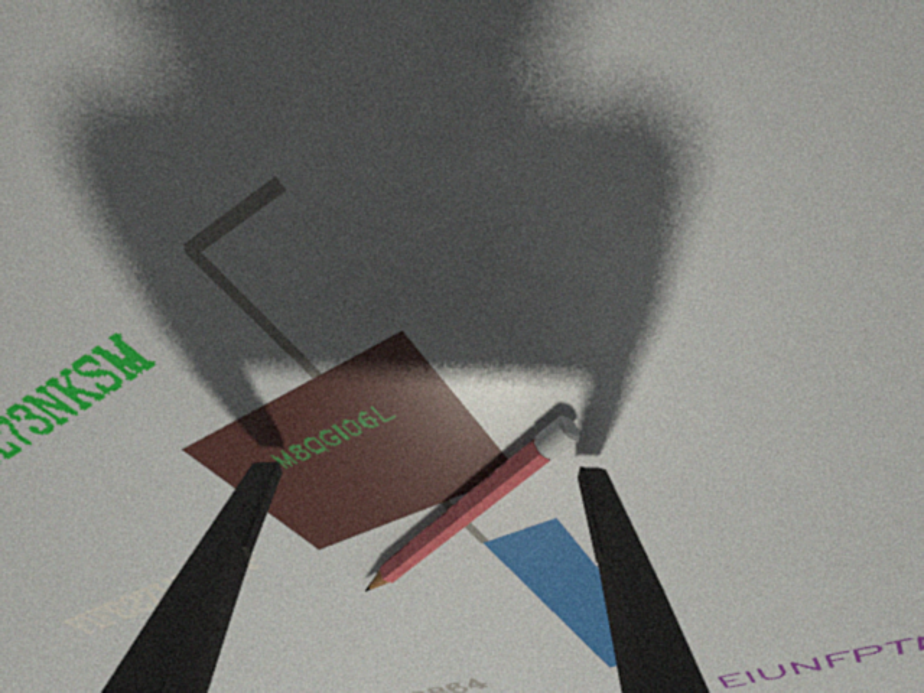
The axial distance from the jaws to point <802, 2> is 1cm.
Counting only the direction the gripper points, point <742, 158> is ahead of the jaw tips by 1cm.
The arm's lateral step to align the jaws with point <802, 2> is 7cm right.
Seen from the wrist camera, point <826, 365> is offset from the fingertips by 11cm right.
